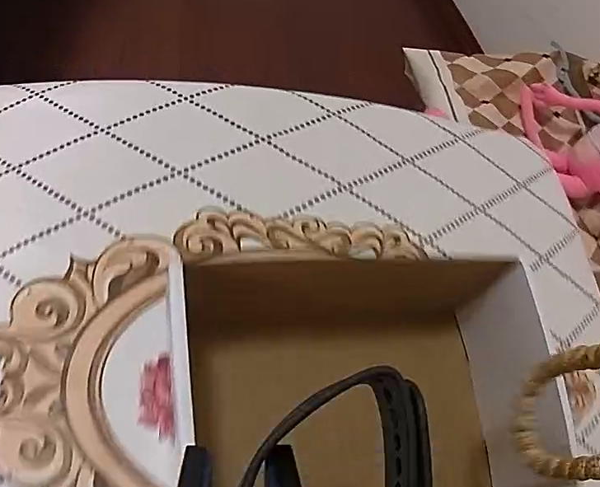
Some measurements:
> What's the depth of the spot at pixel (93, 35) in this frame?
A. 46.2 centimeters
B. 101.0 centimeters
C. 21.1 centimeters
B.
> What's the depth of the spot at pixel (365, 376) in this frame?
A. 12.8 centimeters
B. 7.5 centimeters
A.
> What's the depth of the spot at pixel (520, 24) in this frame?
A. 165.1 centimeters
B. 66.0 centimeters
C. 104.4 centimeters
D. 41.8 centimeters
C.
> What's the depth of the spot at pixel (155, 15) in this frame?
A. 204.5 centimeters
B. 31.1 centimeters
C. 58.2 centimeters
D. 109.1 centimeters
D.
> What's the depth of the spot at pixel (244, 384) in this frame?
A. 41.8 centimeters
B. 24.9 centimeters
B.
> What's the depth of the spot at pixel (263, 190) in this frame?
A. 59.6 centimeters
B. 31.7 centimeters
B.
